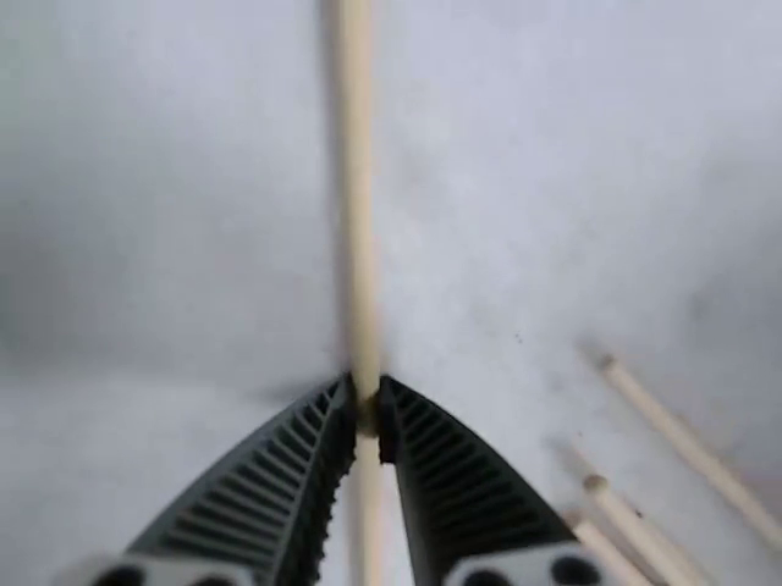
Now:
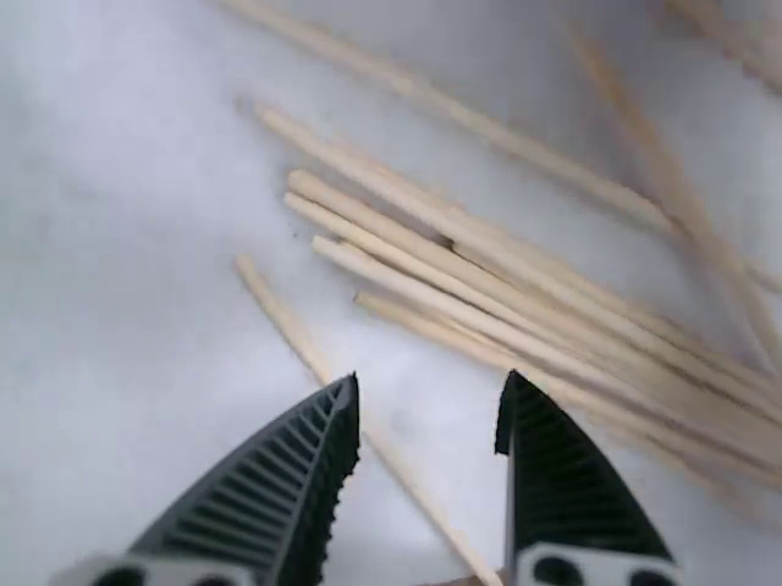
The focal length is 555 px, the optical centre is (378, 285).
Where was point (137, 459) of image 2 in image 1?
out of view
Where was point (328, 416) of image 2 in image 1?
on the gripper
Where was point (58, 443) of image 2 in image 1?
out of view
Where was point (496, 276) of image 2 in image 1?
out of view
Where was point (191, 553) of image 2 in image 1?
on the gripper
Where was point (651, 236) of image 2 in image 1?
out of view
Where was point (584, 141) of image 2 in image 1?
out of view
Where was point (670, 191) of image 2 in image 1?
out of view
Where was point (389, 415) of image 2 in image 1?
out of view
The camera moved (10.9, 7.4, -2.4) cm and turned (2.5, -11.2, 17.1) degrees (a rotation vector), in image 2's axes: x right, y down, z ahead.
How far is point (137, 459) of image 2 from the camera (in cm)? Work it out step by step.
Same point in image 1: out of view, so can't triangulate
Depth by eye ≈ 18.5 cm
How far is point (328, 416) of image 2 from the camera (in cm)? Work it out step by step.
Same point in image 1: it moves with the camera, so can't triangulate
Depth by eye ≈ 11.3 cm
